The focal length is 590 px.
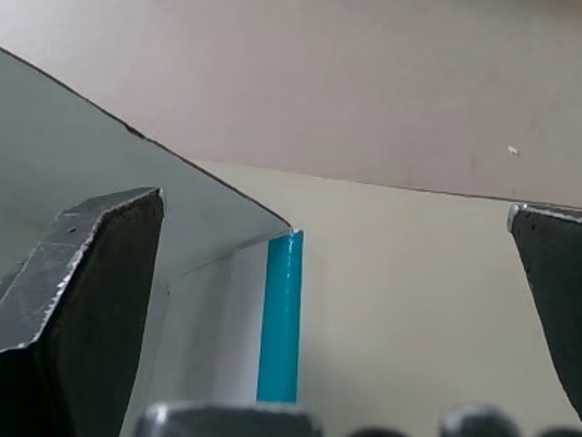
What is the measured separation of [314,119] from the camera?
221 mm

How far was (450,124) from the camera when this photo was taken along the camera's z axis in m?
0.23

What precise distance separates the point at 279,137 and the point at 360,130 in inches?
1.24

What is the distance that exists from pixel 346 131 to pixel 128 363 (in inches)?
6.04

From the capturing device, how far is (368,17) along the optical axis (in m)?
0.27

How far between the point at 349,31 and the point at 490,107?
70 mm

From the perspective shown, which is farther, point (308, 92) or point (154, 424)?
point (308, 92)

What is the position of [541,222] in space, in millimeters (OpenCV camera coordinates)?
(40, 1, 93)

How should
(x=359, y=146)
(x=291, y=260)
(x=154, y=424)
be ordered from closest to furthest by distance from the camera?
(x=154, y=424) < (x=291, y=260) < (x=359, y=146)

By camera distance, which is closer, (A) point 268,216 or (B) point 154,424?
(B) point 154,424

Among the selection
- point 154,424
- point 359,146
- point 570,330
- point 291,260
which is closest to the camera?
point 154,424

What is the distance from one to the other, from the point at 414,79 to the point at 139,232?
7.10 inches

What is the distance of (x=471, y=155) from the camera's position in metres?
0.22

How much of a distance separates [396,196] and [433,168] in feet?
0.08

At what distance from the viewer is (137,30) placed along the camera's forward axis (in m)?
0.24

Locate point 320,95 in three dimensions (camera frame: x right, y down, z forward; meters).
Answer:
(0.012, -0.048, 0.229)

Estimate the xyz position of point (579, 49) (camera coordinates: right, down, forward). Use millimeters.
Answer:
(134, -78, 265)

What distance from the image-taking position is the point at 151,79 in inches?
8.87

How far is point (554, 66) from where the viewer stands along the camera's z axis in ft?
0.84

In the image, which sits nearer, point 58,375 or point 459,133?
point 58,375

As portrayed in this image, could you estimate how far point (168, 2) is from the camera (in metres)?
0.26

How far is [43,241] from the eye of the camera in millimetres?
72

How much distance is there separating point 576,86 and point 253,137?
5.69 inches
